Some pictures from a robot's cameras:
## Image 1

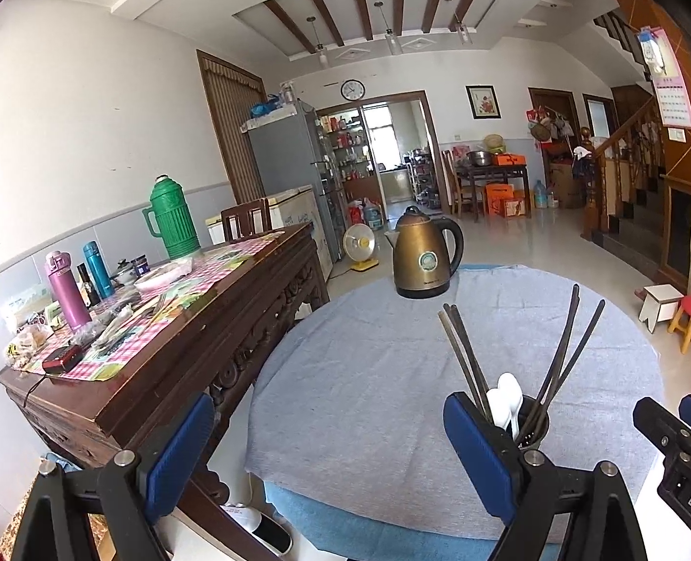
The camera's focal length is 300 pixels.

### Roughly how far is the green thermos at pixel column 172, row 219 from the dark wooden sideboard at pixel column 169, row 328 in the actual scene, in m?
0.656 m.

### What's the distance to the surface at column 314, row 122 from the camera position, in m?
3.223 m.

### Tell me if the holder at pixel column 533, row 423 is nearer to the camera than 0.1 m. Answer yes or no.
No.

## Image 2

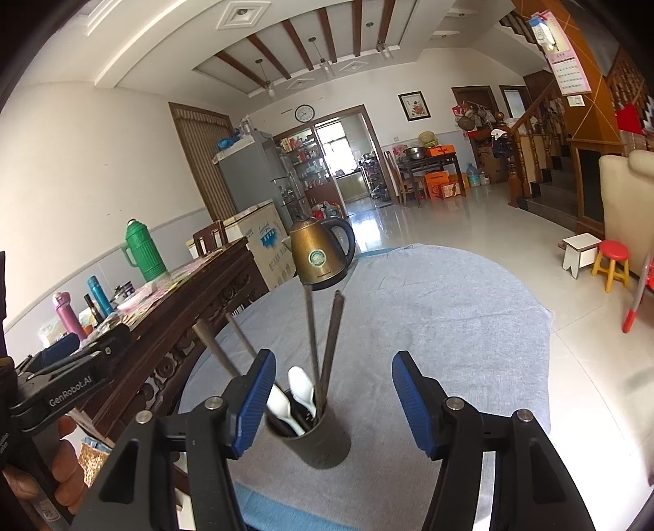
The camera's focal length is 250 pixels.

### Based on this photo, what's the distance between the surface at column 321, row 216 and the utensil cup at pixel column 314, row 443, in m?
4.329 m.

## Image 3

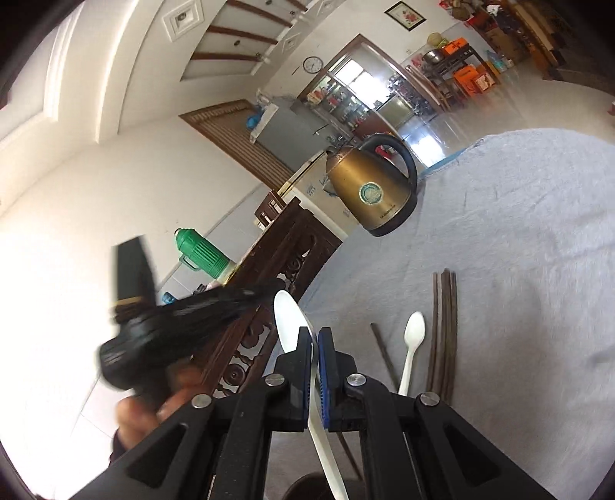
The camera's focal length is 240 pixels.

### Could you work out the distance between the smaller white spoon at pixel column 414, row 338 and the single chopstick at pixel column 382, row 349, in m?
0.052 m.

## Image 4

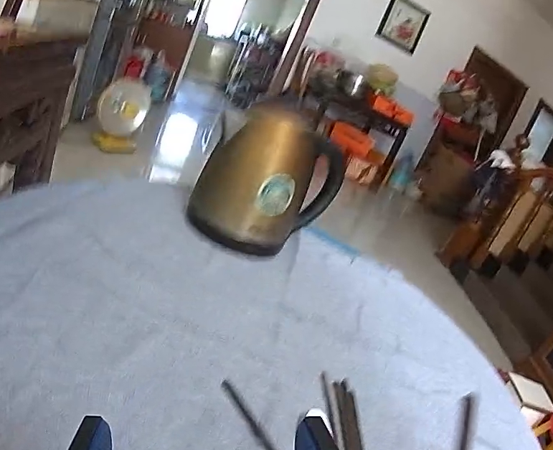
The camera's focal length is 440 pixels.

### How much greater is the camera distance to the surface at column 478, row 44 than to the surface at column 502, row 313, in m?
1.919 m.

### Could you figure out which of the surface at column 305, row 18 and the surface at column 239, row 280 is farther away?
The surface at column 305, row 18.

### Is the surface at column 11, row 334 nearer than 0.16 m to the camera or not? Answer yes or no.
No.

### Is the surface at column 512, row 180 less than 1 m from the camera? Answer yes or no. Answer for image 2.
No.

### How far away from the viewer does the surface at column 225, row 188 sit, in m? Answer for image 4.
0.594 m.

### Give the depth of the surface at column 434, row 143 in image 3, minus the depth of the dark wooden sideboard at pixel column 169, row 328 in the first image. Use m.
1.849 m.

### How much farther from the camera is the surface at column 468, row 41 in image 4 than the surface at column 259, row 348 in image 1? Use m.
3.823 m.

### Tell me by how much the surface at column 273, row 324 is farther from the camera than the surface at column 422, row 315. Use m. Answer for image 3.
0.387 m.

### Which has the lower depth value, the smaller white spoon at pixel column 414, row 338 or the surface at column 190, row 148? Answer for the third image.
The smaller white spoon at pixel column 414, row 338.

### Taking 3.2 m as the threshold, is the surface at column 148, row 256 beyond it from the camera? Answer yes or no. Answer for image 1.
No.

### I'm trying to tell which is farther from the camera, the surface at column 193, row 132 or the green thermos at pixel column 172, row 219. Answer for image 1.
The surface at column 193, row 132.

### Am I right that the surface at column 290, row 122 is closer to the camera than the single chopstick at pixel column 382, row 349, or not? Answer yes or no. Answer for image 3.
No.

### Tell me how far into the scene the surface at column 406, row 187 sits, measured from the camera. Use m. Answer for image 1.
4.910 m.

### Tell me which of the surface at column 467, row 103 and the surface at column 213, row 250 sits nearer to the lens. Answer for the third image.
The surface at column 213, row 250.

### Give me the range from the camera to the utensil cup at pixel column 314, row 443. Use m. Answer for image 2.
0.244 m.

